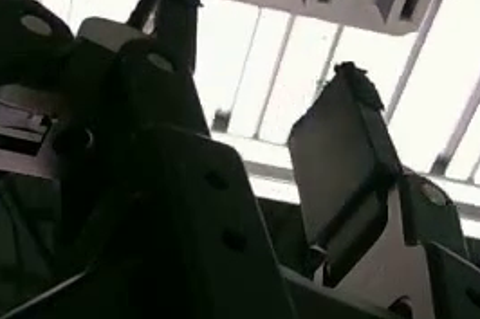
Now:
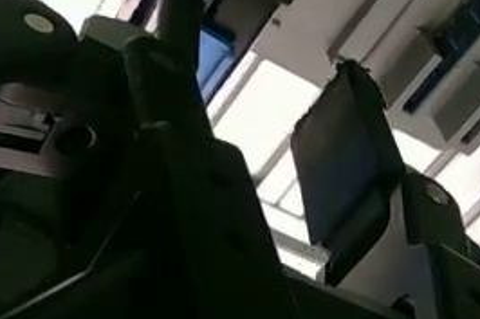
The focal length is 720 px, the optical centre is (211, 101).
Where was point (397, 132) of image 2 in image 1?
[349, 28]
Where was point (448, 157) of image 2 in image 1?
[418, 42]
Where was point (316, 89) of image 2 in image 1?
[245, 5]
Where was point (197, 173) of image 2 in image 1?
on the gripper
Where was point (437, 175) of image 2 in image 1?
[414, 65]
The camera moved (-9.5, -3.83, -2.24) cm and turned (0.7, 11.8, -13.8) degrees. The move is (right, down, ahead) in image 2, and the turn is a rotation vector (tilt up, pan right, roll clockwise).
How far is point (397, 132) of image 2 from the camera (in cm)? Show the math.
In image 1: (349, 28)
Lens distortion: small
Corrected for the turn = (349, 28) rotated by (-0.7, -11.8, 13.8) degrees = (212, 55)
Shift in x = 212 − 397 = -185 px
Pixels from centre = 212 − 211 = 1 px
Depth = (focal length × move right − pixels from centre × move ahead) ÷ shift = (720 × (-9.5) − 1 × (-2.24)) ÷ (-185) = (-6840 − (-2.24)) ÷ (-185) = -6837.76 ÷ (-185) = 37.0 cm
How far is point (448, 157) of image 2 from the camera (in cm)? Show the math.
In image 1: (418, 42)
Lens distortion: small
Corrected for the turn = (418, 42) rotated by (-0.7, -11.8, 13.8) degrees = (272, 85)
Shift in x = 272 − 448 = -176 px
Pixels from centre = 272 − 211 = 61 px
Depth = (focal length × move right − pixels from centre × move ahead) ÷ shift = (720 × (-9.5) − 61 × (-2.24)) ÷ (-176) = (-6840 − (-136.64)) ÷ (-176) = -6703.36 ÷ (-176) = 38.1 cm
